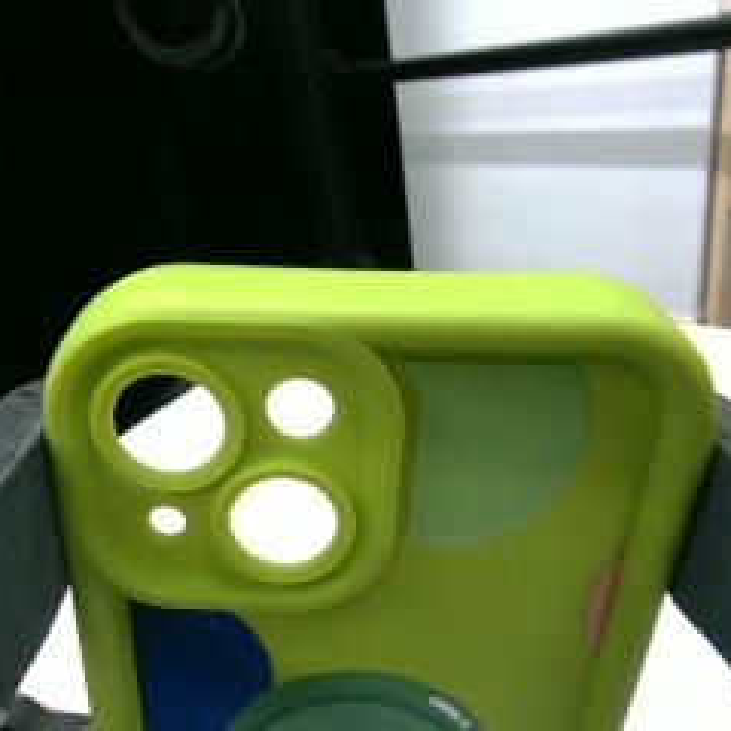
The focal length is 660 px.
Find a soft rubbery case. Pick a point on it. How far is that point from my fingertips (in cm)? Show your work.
Where the fingertips would meet: pixel (345, 402), depth ≈ 11.2 cm
Soft rubbery case: pixel (388, 571), depth ≈ 8.4 cm
Forward = object depth - fingertip depth = 8.4 - 11.2 = -2.8 cm
Right of the fingertips ≈ 0.3 cm
Down from the fingertips ≈ 2.0 cm
Straight-line distance = √(forward² + right² + down²) = √((-2.8)² + 0.3² + 2.0²) = 3.5 cm
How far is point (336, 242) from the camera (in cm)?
161.6
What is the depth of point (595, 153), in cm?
139.5
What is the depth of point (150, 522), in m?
0.08
